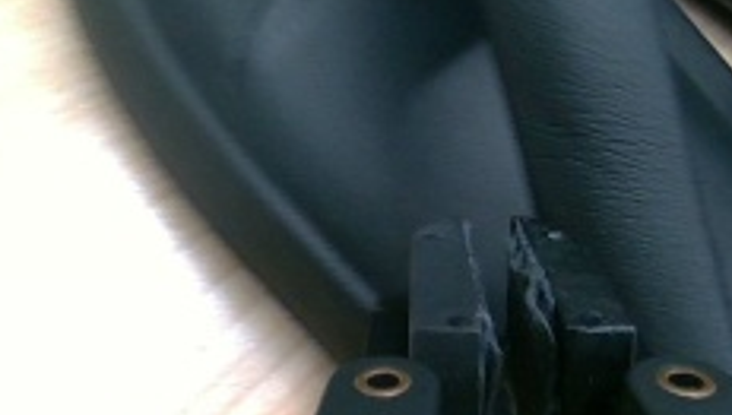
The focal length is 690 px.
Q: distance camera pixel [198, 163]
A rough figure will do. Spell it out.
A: Four inches.
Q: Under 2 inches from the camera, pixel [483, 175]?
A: No.
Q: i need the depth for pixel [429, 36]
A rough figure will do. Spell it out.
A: Five inches.
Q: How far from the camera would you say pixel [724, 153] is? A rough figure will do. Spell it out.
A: Six inches.
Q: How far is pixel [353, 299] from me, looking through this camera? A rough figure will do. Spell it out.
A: Four inches.
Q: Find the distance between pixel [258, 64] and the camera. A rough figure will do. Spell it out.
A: Four inches.
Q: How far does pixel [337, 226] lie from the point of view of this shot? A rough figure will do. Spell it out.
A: Four inches.
